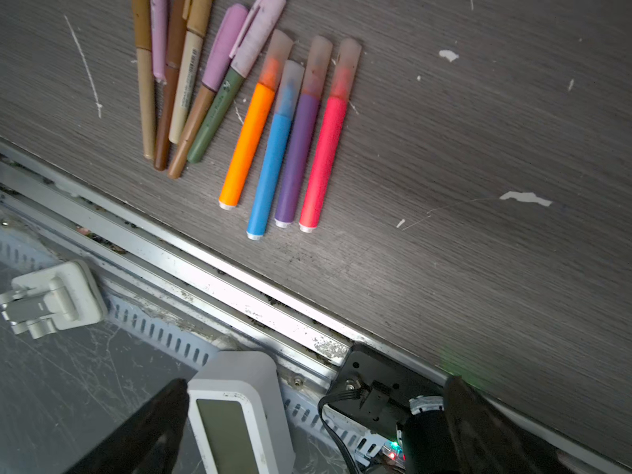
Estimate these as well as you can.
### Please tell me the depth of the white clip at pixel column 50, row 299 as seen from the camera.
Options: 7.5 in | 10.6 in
10.6 in

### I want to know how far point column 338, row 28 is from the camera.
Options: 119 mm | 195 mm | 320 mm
195 mm

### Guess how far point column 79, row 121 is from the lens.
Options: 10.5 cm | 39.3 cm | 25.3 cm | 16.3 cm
25.3 cm

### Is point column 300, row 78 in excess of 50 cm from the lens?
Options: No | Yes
No

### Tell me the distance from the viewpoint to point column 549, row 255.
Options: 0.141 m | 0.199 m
0.199 m

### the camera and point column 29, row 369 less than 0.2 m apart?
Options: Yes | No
No

